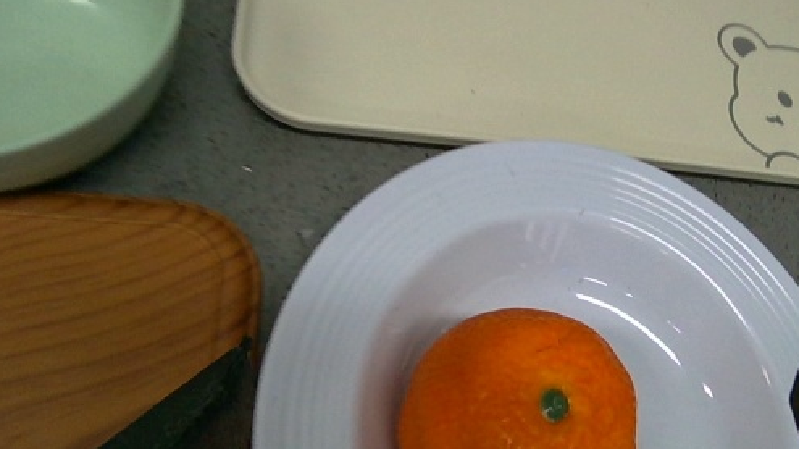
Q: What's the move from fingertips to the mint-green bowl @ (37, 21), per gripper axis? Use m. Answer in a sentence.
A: To touch the mint-green bowl @ (37, 21), the robot must shift its gripper 0.175 m left, 0.022 m up and 0.186 m forward.
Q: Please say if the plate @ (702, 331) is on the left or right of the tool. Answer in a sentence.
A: Relative to my fingers, the plate @ (702, 331) is on my right.
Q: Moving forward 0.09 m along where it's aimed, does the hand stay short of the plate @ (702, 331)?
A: Yes
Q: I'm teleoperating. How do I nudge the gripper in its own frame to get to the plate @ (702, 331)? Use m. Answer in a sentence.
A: Measured from the fingertips in the tool frame, the plate @ (702, 331) lies 0.088 m right, 0.087 m down and 0.130 m forward.
